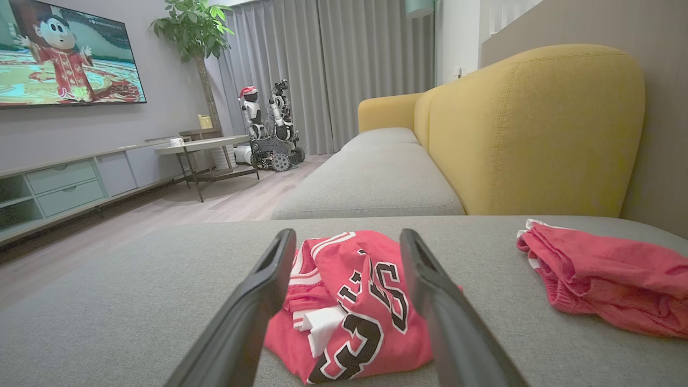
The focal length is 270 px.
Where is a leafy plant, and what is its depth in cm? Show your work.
Location: (192, 28)
Endpoints: (154, 31), (232, 31)
Apparent size = 232 - 154 = 78 px
True size: about 84.5 cm
Depth = focal length * true size / apparent size = 270 * 84.5 / 78 = 292.5 cm
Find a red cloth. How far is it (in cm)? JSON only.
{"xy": [615, 278], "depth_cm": 22.5}
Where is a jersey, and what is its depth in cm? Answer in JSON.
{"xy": [364, 300], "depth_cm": 20.7}
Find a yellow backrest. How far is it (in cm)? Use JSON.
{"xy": [529, 136], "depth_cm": 54.4}
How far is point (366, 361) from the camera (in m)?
0.21
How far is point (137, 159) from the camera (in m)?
2.15
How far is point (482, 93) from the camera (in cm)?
63.9
